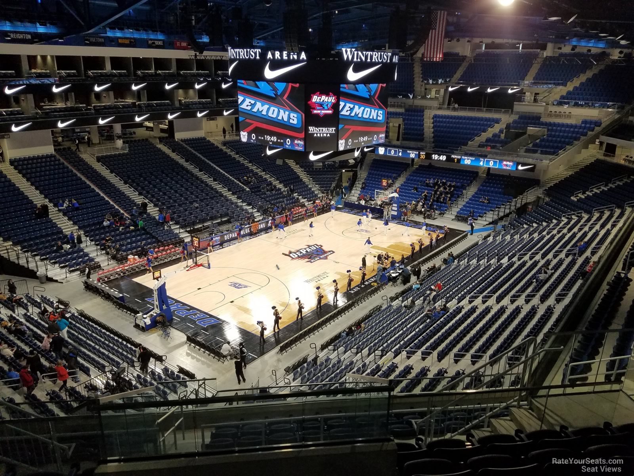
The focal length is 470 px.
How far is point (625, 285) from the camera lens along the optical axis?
12109mm

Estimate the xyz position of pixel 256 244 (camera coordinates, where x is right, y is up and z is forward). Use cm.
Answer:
(-357, -41, 2792)

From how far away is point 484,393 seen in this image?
7.16 meters

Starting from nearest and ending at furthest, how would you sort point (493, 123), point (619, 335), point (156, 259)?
point (619, 335)
point (156, 259)
point (493, 123)

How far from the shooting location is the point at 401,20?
23359 mm

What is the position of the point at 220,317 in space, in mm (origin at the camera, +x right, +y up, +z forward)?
(-3957, -3245, 19281)

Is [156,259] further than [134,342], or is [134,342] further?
[156,259]

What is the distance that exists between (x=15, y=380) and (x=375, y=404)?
10991 millimetres

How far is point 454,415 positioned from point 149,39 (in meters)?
33.8

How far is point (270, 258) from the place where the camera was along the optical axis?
2573 centimetres

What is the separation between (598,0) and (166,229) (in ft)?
73.8

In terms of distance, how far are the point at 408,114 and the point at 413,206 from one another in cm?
1152

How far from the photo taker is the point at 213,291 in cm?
2169

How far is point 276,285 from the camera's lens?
22344 mm

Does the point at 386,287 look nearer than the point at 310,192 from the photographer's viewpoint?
Yes

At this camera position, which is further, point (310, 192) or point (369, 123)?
point (310, 192)

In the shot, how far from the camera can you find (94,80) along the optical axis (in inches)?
1177

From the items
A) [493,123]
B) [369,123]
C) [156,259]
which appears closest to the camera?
[369,123]

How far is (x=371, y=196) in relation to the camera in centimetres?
3700

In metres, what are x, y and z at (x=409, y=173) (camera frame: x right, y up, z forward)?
(7.60, 5.23, 38.59)

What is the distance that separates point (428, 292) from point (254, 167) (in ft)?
73.0

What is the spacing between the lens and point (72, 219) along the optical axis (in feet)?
83.4

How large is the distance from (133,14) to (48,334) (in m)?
27.7
